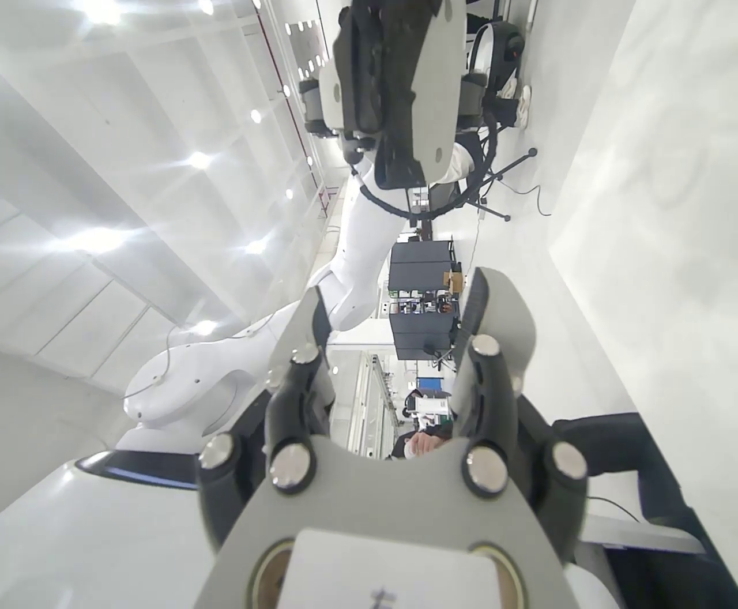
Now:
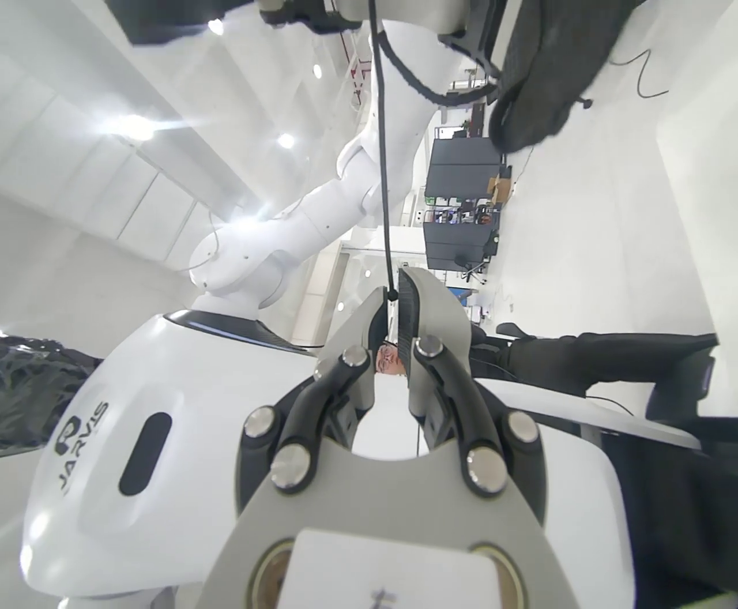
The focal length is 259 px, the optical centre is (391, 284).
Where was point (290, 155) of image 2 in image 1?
[260, 260]
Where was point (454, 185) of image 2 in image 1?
[414, 279]
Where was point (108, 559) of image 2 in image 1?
out of view
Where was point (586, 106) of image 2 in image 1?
[506, 219]
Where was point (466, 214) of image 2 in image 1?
[428, 304]
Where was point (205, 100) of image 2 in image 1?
[180, 216]
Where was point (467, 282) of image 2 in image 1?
[439, 371]
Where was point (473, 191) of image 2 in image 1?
[431, 284]
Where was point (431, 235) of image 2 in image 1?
[398, 325]
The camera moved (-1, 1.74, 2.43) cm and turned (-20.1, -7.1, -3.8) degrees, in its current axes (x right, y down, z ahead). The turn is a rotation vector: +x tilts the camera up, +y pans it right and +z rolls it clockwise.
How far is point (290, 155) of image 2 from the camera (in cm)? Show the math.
Match in image 1: (260, 260)
Lens distortion: small
With the camera's turn undone = (260, 260) rotated by (20.1, 7.1, 3.8) degrees = (292, 157)
Shift in x = 292 - 290 = 2 px, too small to triangulate
Depth ≈ 447.3 cm
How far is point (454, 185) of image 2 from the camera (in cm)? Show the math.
Match in image 1: (414, 279)
Lens distortion: small
With the camera's turn undone = (414, 279) rotated by (20.1, 7.1, 3.8) degrees = (454, 185)
Shift in x = 454 - 454 = 0 px, too small to triangulate
Depth ≈ 426.9 cm
